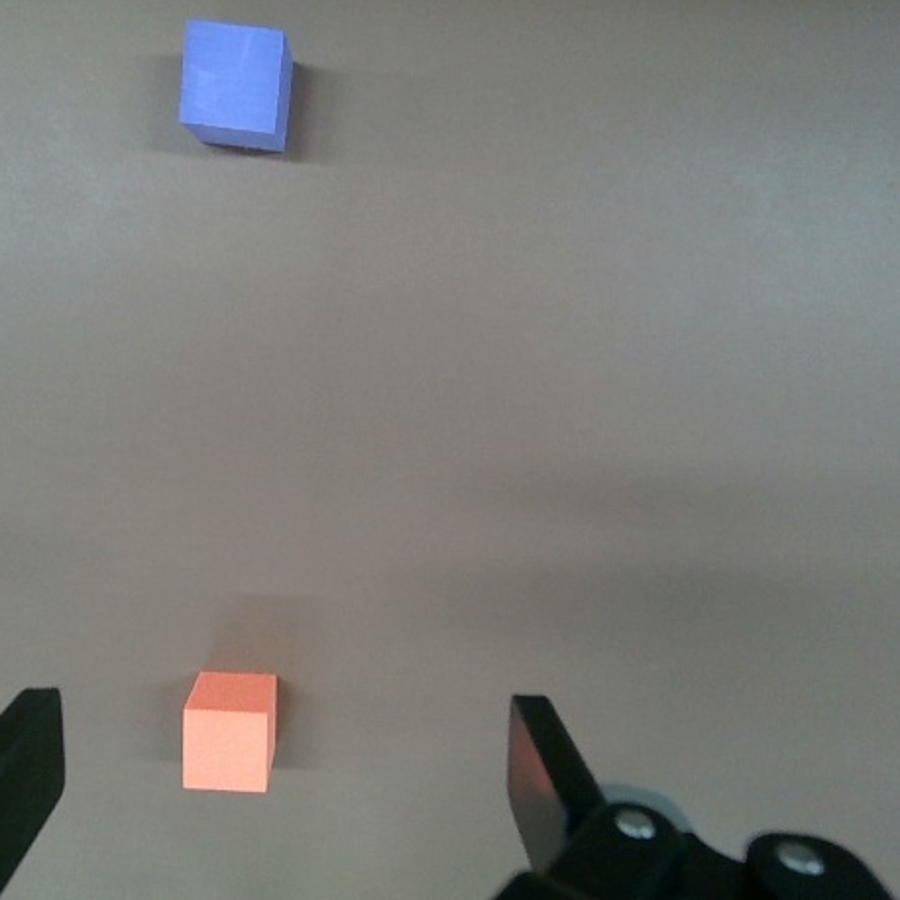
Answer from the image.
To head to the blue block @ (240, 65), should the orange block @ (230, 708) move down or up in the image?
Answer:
up
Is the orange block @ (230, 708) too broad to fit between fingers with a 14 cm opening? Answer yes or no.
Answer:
no
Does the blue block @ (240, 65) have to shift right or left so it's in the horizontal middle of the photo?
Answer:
right
